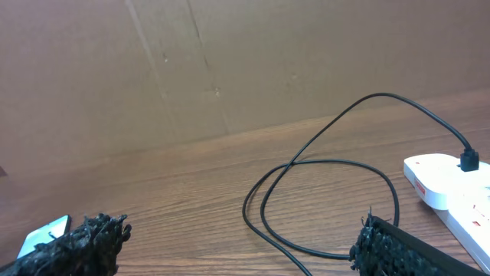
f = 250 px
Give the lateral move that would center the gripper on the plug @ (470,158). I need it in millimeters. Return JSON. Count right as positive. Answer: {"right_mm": 235}
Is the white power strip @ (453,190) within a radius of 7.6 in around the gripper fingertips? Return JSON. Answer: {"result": false}
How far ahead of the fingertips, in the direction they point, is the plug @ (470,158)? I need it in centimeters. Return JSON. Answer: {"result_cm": 15.3}
